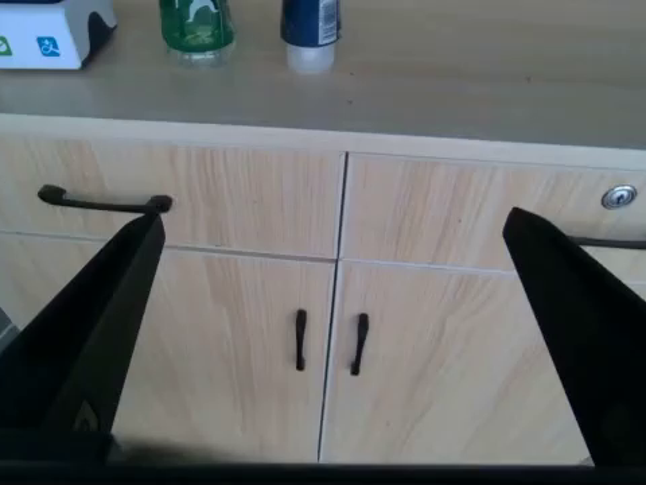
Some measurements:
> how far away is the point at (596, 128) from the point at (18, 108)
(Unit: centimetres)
51.6 cm.
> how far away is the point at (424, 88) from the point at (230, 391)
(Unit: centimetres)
52.7 cm.
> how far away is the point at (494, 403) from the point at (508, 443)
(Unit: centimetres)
21.7 cm.
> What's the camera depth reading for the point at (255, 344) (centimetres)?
56.5 cm.
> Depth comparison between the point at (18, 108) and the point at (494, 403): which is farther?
The point at (494, 403).
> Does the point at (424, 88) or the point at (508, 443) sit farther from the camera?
The point at (508, 443).
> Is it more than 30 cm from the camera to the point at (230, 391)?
Yes.
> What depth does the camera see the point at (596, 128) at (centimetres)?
39.8 cm.
